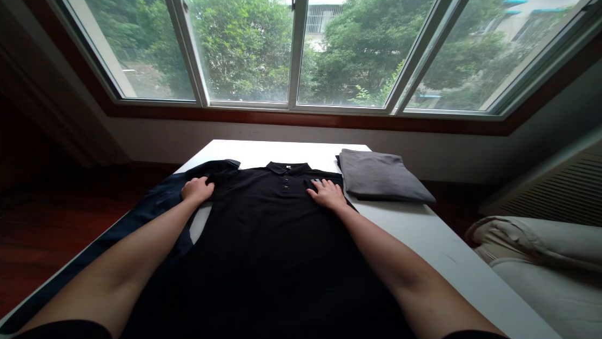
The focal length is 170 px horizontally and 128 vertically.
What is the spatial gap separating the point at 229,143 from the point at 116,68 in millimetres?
1432

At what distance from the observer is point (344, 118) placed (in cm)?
148.8

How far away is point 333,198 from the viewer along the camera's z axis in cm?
52.0

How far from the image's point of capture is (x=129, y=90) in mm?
1336

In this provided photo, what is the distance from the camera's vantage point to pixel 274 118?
1500mm

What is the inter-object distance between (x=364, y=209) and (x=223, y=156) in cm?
65.4

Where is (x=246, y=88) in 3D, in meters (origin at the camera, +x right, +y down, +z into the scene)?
(-1.653, -3.228, 4.850)

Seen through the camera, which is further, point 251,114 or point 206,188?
point 251,114

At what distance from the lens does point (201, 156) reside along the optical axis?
2.518 ft

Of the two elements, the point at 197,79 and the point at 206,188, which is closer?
the point at 206,188

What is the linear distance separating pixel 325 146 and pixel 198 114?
1199mm

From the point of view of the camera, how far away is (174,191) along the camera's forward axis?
1.694 ft

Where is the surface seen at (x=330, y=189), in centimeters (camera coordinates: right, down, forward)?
(9.2, 8.6, 55.8)

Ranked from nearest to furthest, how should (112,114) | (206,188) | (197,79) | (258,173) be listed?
(206,188), (258,173), (197,79), (112,114)

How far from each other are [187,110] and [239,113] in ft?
1.424

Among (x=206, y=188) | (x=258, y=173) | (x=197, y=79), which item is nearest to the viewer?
(x=206, y=188)

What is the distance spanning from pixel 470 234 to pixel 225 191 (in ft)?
5.313

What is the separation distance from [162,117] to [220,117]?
50.1 centimetres

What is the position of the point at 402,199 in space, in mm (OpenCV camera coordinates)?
(321, 126, 596)

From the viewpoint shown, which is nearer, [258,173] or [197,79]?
[258,173]

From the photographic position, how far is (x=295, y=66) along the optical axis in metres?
1.067

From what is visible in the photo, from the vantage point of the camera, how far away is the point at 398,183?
2.064 ft

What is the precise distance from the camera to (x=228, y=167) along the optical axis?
2.089 feet
